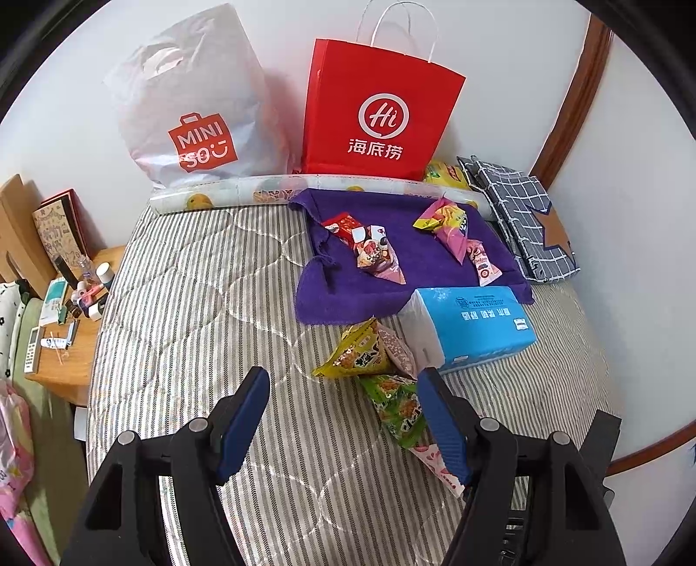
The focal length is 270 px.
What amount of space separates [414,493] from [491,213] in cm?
53.0

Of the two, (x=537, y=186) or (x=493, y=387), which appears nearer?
(x=493, y=387)

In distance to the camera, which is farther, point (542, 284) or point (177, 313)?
point (542, 284)

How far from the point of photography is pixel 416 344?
0.912 feet

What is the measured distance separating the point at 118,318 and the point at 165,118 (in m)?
0.27

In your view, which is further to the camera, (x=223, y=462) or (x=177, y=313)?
(x=177, y=313)

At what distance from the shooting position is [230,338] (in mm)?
264

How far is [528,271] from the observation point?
418 millimetres

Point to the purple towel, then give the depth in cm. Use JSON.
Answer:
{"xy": [418, 266], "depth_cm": 37.2}

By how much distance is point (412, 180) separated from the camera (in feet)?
1.53

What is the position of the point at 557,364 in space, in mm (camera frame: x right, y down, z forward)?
(348, 100, 324)

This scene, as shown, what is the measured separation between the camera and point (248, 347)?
26.4 cm

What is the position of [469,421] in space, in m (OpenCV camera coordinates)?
(0.042, 0.039, 0.076)

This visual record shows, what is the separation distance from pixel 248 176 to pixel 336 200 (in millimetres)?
145

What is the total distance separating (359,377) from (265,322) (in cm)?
12.0

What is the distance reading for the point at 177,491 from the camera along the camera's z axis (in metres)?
0.04

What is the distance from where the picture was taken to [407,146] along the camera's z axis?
0.41 meters

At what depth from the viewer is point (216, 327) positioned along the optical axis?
0.881ft
